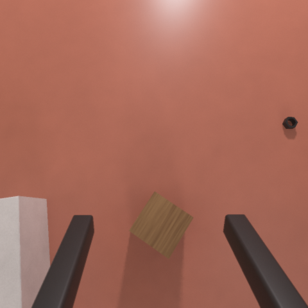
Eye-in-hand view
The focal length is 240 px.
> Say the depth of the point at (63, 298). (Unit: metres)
approximately 0.092 metres
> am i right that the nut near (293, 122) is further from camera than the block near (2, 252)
yes
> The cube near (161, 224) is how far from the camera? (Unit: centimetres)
approximately 16.4 centimetres
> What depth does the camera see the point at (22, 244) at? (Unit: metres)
approximately 0.147 metres
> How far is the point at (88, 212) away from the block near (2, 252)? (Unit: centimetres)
approximately 6.7 centimetres
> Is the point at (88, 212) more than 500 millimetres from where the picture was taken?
no
